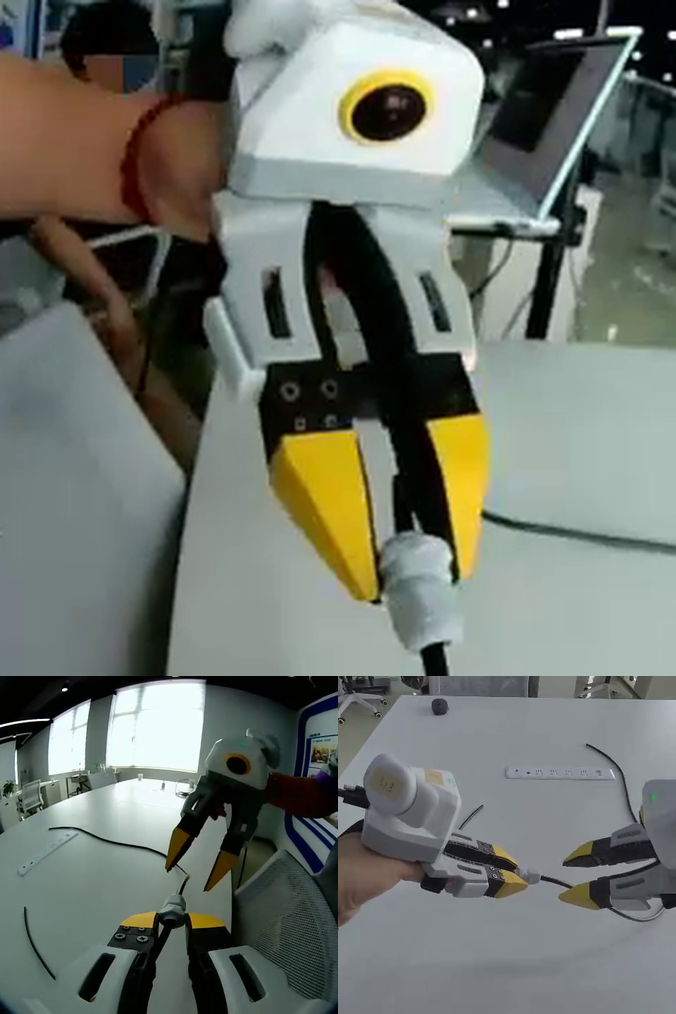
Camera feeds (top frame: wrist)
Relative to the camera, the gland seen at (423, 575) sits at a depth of 13.0 cm.
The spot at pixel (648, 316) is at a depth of 291.3 cm.
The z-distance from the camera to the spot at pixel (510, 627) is 28.6 cm.
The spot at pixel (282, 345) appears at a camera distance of 16.0 cm.
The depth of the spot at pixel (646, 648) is 26.5 cm.
